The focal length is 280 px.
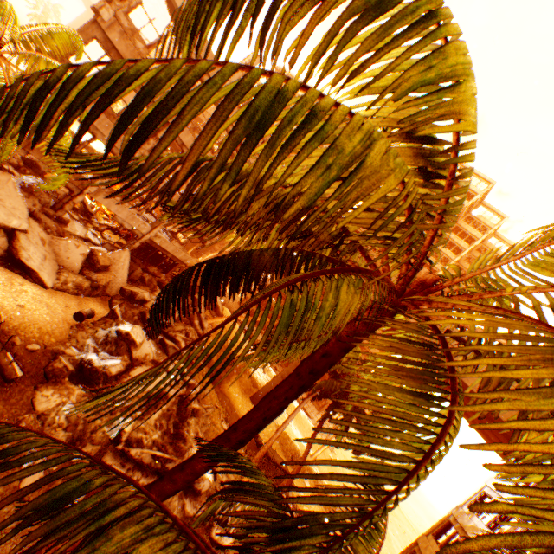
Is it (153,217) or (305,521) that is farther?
(153,217)

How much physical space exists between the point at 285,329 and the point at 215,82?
1.56 metres

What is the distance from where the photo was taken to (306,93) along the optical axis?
1.59 m

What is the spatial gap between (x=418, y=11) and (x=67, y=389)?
13.4 metres

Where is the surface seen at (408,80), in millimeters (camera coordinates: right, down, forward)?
(843, -1260, 1780)

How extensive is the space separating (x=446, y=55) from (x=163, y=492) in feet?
18.0

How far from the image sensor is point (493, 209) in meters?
49.9

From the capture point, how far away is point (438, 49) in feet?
5.82

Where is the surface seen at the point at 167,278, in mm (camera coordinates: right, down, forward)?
(-9623, 114, 24344)

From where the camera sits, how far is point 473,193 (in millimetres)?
46906

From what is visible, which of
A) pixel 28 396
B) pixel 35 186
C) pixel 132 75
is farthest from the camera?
pixel 35 186

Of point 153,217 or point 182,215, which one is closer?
point 182,215

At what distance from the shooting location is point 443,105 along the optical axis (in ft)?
6.10

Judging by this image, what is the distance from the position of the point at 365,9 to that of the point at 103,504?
11.2 feet

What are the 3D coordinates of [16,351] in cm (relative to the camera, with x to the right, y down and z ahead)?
(-915, 259, 971)

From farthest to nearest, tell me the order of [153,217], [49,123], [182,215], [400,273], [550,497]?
1. [153,217]
2. [182,215]
3. [400,273]
4. [49,123]
5. [550,497]

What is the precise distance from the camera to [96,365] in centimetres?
1115

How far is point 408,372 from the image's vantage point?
2.14 metres

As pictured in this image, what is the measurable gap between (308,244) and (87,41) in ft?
47.0

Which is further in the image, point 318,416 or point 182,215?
point 318,416

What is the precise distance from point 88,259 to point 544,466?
747 inches

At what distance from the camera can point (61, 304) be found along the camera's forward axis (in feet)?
42.9

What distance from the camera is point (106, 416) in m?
10.3
